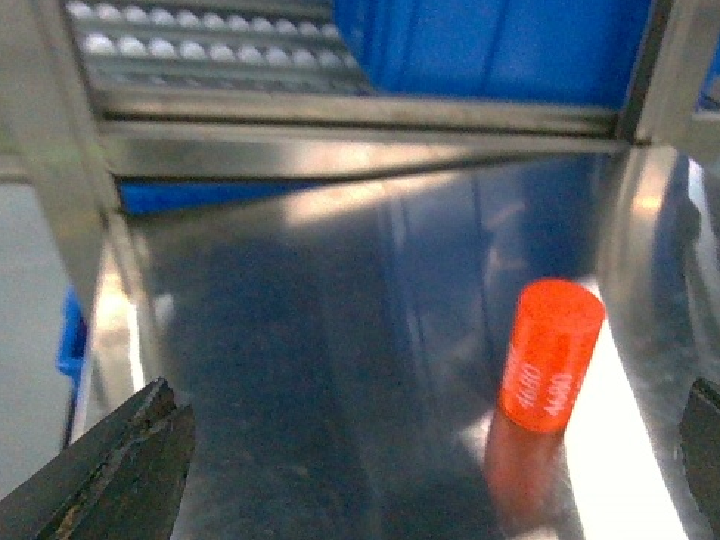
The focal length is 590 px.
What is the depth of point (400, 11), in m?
0.622
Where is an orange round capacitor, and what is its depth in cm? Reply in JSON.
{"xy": [561, 316], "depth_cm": 31.8}
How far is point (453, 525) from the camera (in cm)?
31.0
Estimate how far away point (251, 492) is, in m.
0.325
